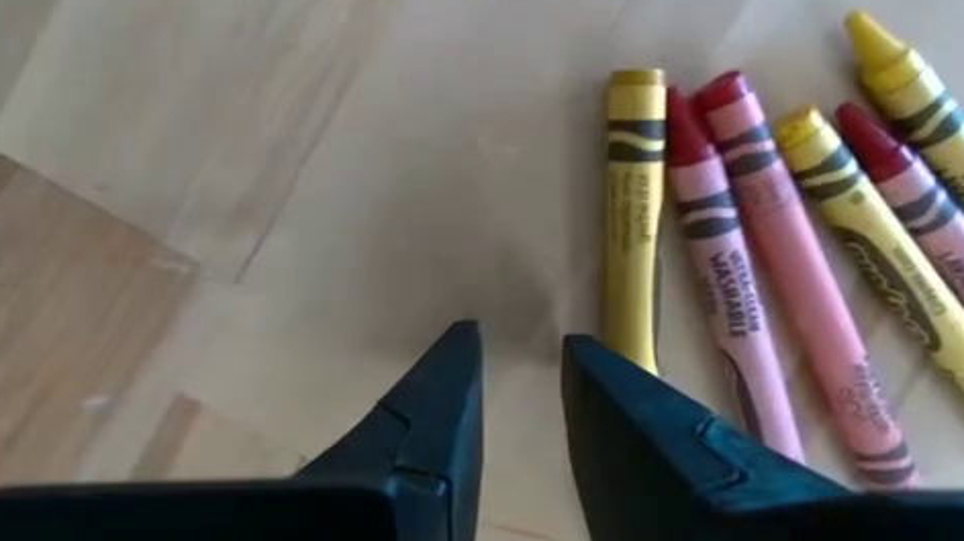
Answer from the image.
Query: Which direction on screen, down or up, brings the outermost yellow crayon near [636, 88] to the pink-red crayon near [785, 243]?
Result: Down
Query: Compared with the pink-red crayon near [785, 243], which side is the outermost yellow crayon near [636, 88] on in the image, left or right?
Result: Left
